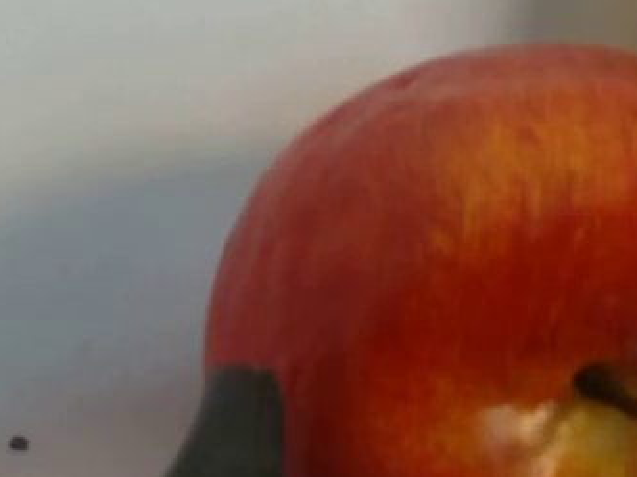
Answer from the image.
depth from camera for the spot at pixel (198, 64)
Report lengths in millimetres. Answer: Roughly 189 mm.
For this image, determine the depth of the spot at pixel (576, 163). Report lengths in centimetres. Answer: I'd say 11.3 cm.
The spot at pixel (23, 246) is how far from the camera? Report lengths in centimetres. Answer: 18.6 cm from the camera.
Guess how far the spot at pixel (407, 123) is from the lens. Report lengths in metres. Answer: The spot at pixel (407, 123) sits about 0.118 m away.
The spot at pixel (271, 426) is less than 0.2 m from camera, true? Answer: yes
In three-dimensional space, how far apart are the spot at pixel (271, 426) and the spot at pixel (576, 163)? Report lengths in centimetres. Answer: The distance is about 4.0 cm.
